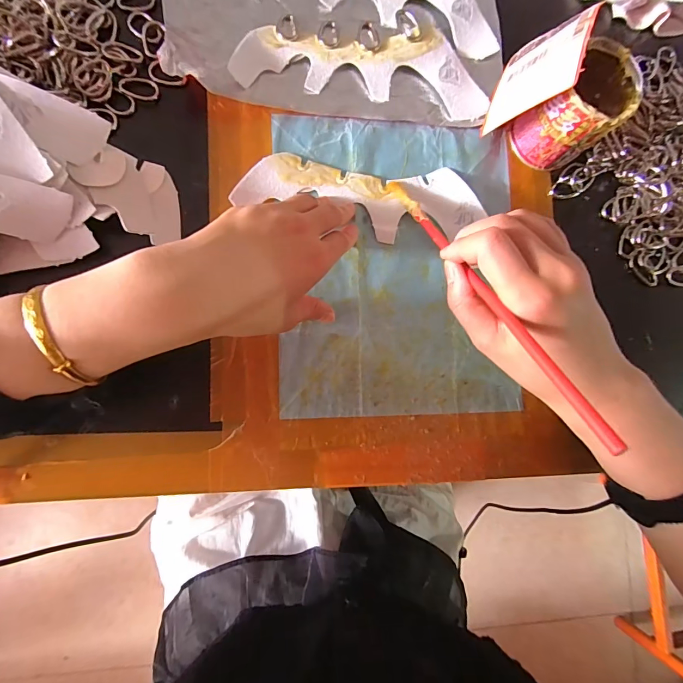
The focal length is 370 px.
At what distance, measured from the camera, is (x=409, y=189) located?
1.047 feet

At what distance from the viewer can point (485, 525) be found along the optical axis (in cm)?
107.6

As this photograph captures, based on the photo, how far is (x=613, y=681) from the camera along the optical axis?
1087 mm

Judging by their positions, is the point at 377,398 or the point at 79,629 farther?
the point at 79,629

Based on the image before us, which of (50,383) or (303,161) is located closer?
(50,383)

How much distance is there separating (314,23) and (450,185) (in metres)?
0.182

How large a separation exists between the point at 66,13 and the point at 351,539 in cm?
51.0

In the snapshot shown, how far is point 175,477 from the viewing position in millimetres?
276

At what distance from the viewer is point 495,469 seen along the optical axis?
1.017ft

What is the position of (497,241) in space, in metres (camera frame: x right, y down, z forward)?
(0.081, -0.052, 0.194)

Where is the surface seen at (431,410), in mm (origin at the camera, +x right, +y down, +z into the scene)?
(73, 56, 305)

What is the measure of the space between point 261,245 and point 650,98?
0.399 m

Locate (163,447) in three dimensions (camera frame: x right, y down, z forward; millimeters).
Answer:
(-132, 79, 277)

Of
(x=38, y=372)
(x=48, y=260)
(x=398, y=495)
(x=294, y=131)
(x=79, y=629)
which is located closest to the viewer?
(x=38, y=372)

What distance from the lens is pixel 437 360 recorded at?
0.309 meters

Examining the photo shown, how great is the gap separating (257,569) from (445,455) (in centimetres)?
21.9

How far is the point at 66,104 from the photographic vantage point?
262 millimetres

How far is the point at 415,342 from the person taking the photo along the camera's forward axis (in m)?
0.308

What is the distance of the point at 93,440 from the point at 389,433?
0.717 ft

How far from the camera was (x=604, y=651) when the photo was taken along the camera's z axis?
1.109m

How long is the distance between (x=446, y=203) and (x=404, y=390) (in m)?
0.160

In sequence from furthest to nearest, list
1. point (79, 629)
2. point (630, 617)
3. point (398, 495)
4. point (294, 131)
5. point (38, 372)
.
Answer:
point (630, 617)
point (79, 629)
point (398, 495)
point (294, 131)
point (38, 372)

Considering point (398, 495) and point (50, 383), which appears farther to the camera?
point (398, 495)
